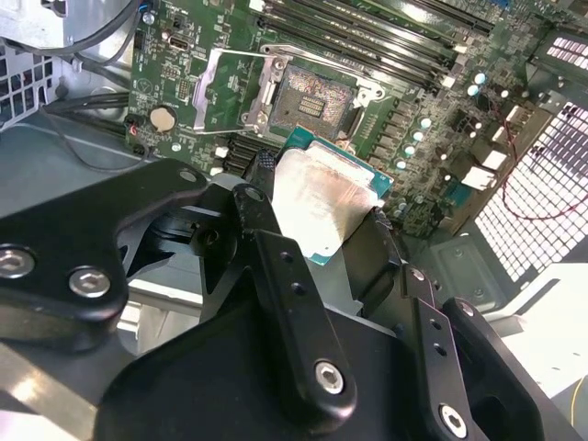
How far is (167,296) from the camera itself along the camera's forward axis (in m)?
0.216

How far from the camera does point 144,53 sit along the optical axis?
276 millimetres

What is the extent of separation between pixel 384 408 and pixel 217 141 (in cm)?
28.1

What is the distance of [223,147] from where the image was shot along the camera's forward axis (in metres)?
0.304

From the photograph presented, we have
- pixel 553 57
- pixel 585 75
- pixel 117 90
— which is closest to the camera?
pixel 585 75

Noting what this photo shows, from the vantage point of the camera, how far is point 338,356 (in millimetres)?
67

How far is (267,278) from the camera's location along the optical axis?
7.8 centimetres

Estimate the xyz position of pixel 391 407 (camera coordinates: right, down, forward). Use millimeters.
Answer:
(19, 37, 70)

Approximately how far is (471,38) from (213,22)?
188mm

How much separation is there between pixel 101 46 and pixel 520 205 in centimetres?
34.6

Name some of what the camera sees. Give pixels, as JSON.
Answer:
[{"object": "cpu cover", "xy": [203, 92]}]

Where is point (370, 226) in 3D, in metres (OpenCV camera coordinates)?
(0.030, 0.003, 0.141)

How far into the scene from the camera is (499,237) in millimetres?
281

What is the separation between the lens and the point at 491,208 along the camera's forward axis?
0.299 metres

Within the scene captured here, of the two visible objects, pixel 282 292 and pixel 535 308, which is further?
pixel 535 308

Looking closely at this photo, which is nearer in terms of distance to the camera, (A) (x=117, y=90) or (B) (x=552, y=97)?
(B) (x=552, y=97)

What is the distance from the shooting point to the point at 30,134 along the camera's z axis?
0.296 metres

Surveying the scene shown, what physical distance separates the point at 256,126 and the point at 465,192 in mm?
195
